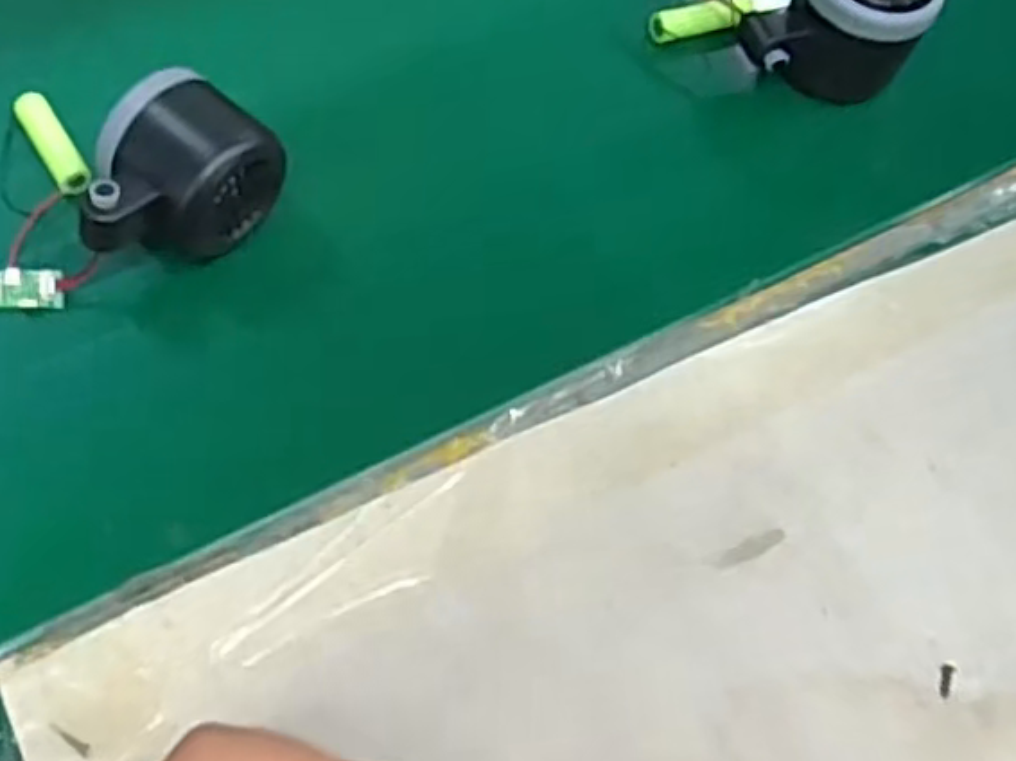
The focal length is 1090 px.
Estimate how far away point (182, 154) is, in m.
0.401
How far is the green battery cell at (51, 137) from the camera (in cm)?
46.4
